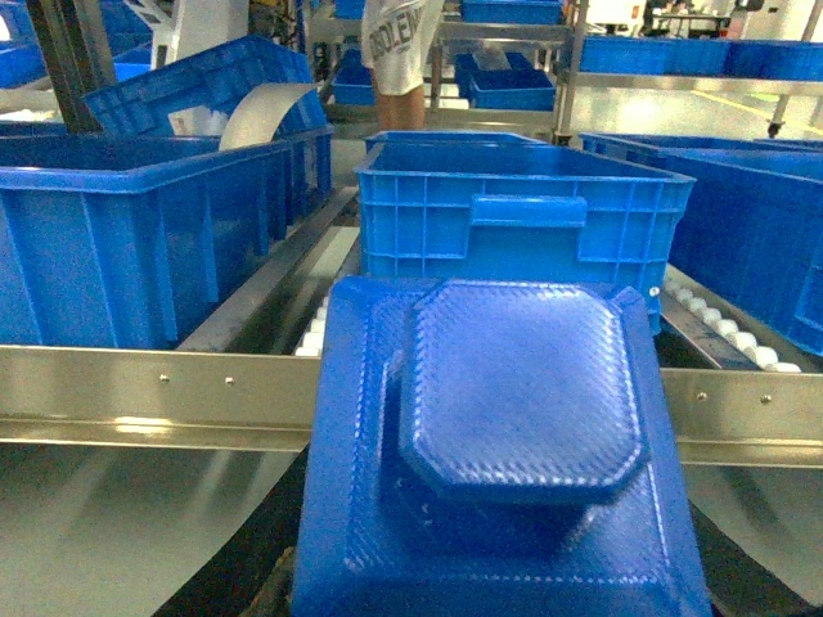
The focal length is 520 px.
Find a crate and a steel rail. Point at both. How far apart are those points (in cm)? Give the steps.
Crate: pixel (515, 232), depth ≈ 48.8 cm
Steel rail: pixel (156, 392), depth ≈ 46.6 cm
Gap in the image plane ≈ 35.8 cm
Depth gap = 48.8 - 46.6 = 2.2 cm
Distance = √(gap in the image plane² + depth gap²) = √(35.8² + 2.2²) = 35.9 cm
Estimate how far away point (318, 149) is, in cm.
115.2
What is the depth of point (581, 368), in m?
0.064
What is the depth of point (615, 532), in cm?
6.4
